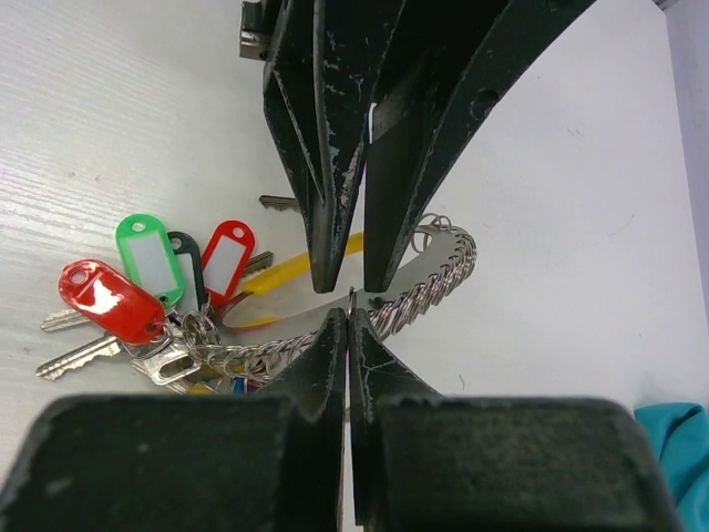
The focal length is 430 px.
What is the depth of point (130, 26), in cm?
22.5
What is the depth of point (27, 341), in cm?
17.5
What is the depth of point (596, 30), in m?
0.52
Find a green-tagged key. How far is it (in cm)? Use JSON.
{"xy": [149, 257], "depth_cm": 20.0}
